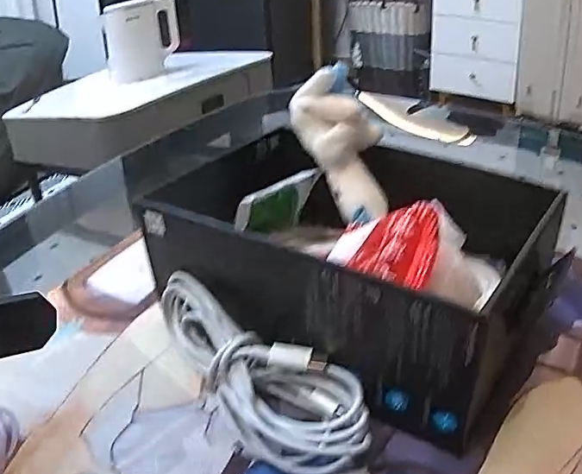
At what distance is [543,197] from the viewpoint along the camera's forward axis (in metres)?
0.242

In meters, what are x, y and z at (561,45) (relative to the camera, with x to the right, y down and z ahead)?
(0.919, -0.731, 1.633)

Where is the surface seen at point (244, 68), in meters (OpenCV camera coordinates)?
(-0.132, -0.455, 1.375)

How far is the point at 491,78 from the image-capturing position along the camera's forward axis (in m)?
1.881

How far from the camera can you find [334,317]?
20.1 centimetres

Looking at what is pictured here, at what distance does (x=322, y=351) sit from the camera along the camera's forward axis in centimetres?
21.5

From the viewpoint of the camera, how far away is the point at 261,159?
32.0 cm

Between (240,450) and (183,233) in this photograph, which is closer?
(240,450)

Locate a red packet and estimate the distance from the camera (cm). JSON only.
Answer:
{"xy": [399, 249], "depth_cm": 19.9}

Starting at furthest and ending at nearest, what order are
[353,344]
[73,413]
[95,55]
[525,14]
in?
[95,55] > [525,14] > [73,413] > [353,344]

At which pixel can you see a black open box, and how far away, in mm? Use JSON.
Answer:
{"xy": [382, 318], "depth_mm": 186}

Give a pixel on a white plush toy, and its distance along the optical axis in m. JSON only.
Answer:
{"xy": [339, 136], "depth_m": 0.274}

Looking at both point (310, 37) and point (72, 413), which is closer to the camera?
point (72, 413)

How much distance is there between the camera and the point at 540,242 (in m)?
0.205

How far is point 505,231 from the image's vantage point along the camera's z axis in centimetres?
26.0

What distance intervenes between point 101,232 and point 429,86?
6.420ft

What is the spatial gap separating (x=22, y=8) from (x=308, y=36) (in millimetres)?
2184

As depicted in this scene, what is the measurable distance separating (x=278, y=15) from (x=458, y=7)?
83.0 centimetres

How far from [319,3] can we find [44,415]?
2425mm

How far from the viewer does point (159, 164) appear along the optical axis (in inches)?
20.81

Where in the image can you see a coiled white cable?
[278,387]
